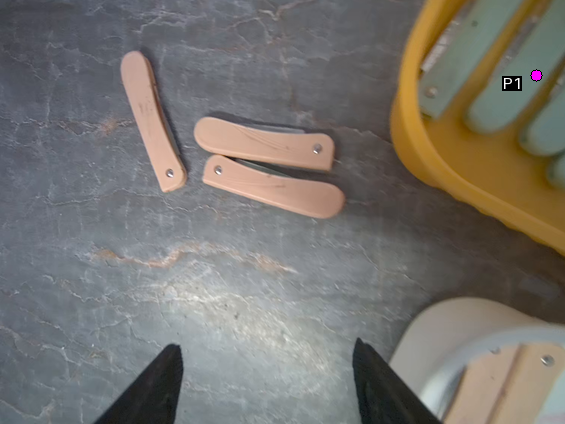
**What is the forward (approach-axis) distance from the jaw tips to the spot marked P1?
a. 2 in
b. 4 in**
b

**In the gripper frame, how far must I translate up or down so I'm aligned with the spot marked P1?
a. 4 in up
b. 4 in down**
a

